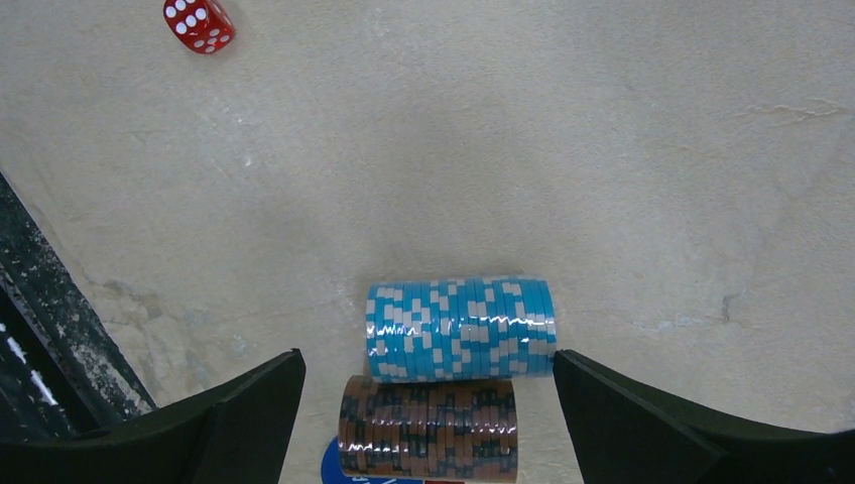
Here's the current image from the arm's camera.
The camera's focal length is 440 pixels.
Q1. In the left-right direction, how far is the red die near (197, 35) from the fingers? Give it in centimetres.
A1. Left by 9 cm

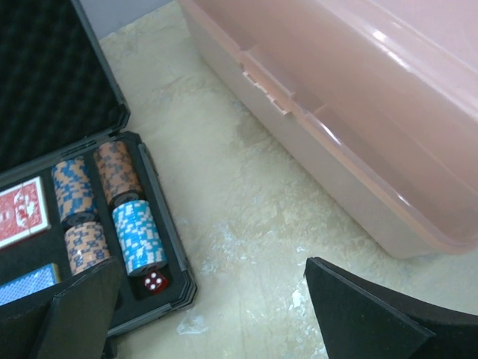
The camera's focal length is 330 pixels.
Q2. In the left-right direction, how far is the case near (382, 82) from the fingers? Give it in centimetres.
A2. Right by 12 cm

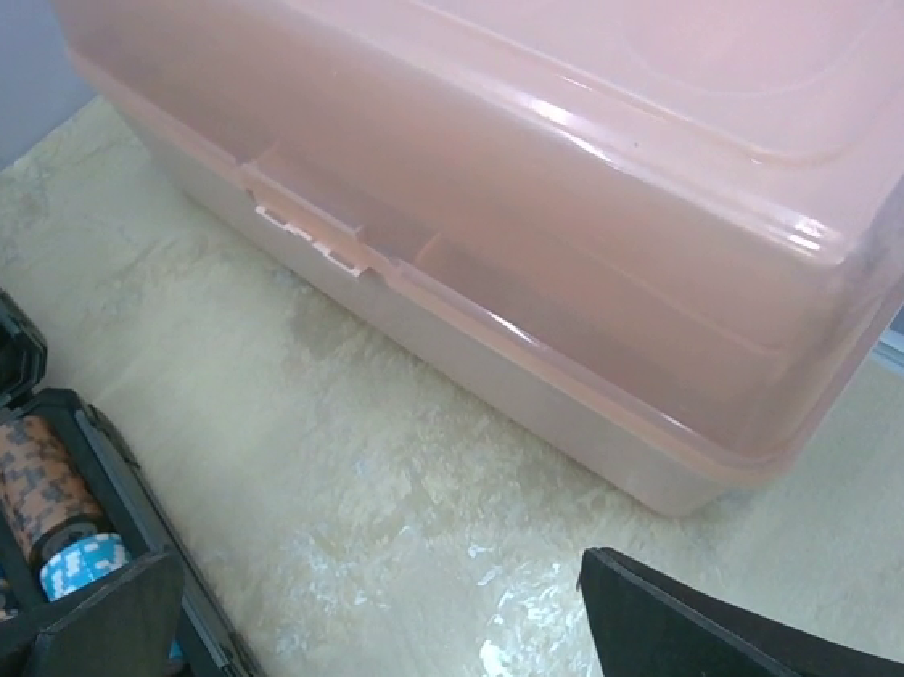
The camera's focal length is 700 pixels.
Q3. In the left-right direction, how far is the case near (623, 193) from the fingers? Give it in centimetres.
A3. Right by 7 cm

